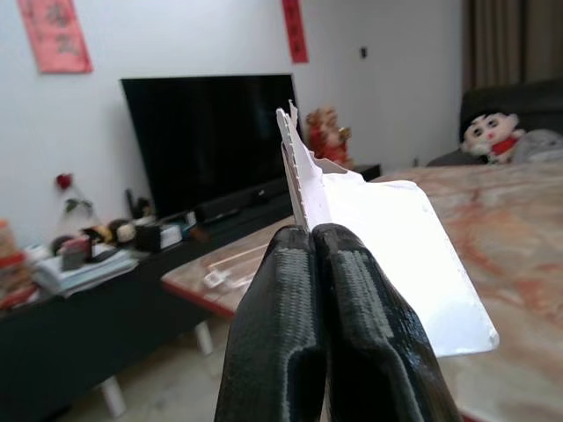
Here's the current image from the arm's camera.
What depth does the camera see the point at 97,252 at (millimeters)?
1152 millimeters
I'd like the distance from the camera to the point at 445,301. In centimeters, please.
13.9 centimeters
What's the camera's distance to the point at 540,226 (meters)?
0.524 meters
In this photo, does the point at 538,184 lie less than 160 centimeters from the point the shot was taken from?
Yep
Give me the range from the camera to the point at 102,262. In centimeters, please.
110.8 centimeters
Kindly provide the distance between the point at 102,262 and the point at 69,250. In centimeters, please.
10.4 centimeters
